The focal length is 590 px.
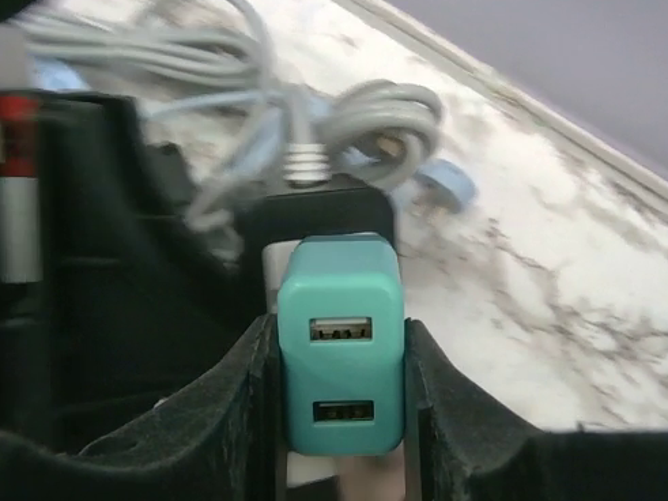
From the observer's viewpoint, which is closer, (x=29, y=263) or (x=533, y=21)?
(x=29, y=263)

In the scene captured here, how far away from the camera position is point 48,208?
0.462 feet

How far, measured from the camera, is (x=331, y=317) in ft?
0.390

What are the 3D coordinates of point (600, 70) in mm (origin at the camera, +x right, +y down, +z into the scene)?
(174, -118, 375)

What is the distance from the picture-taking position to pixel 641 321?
0.376 metres

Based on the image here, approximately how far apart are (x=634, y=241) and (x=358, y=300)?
34.2 centimetres

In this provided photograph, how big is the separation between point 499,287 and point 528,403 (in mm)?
75

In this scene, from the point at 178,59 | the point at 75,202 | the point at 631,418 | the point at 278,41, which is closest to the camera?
the point at 75,202

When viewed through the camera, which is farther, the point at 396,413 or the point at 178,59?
the point at 178,59

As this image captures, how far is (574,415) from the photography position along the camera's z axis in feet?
1.168

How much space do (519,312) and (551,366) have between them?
0.130 ft

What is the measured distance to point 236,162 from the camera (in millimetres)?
373

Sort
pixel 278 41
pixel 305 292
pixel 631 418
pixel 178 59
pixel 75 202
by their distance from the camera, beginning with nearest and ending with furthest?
1. pixel 305 292
2. pixel 75 202
3. pixel 631 418
4. pixel 178 59
5. pixel 278 41

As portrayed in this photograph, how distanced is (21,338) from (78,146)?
0.048 meters

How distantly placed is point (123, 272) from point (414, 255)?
0.256m

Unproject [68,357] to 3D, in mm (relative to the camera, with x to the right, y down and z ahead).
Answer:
(-67, 27, 153)

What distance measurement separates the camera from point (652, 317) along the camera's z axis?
37.7cm

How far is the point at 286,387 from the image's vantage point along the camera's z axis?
12.3 centimetres

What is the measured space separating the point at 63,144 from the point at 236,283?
2.38 inches

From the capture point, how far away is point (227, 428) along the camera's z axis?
8.8cm

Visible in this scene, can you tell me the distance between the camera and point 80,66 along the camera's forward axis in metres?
0.406

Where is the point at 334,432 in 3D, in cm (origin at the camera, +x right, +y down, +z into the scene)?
(0.0, 3.7, 12.1)

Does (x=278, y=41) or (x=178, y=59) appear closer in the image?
(x=178, y=59)
